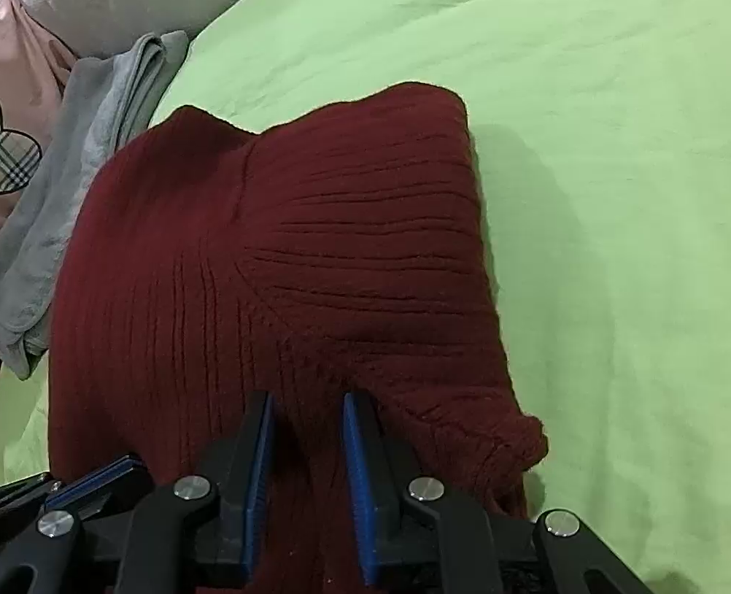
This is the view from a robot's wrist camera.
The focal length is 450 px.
> What's the distance to the sweater at (312, 260) from the camera position, in centimeters? Just the number.
14.4
> Tell me the distance from the camera to the green sheet at (677, 173). (Unit: centimeters) Just the number.
12.7
> Estimate depth: the surface at (368, 74). (Unit: centimeters) Just the number.
26.2
> How far from the camera would you say the surface at (679, 376) is, in centimeters? Just the number.
10.3
> Guess how far the surface at (221, 298) is from the lens. (Unit: centimeters) Just the number.
14.5
> What's the distance from my viewpoint to the surface at (106, 108), in centimeters? Just the number.
47.2
